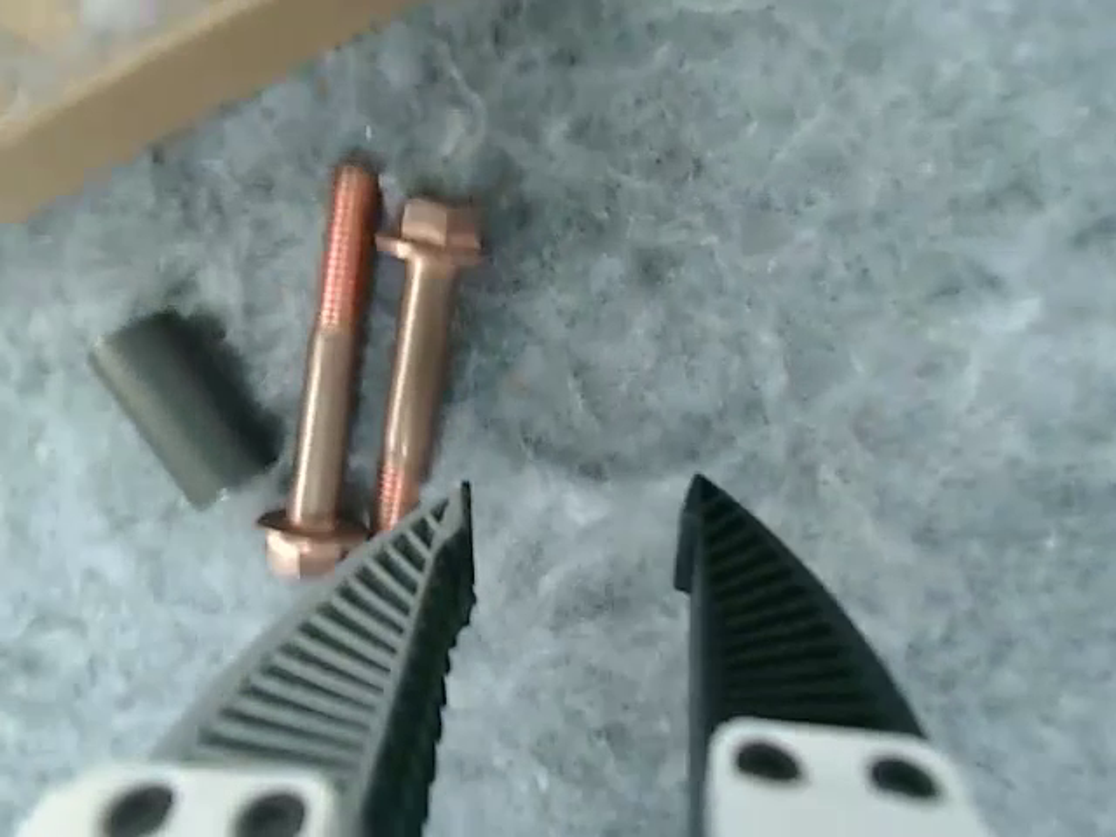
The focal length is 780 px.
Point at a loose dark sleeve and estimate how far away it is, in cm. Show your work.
Position in the image: (180, 405)
Endpoints: (134, 321), (250, 481)
Apparent size = √((250 - 134)² + (481 - 321)²) = 198 px
Real size ≈ 3.5 cm
Depth = focal length × real size / apparent size = 780 × 3.5 / 198 = 13.8 cm
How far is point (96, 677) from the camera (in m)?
0.162
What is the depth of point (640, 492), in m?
0.147
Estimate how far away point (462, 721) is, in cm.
15.8
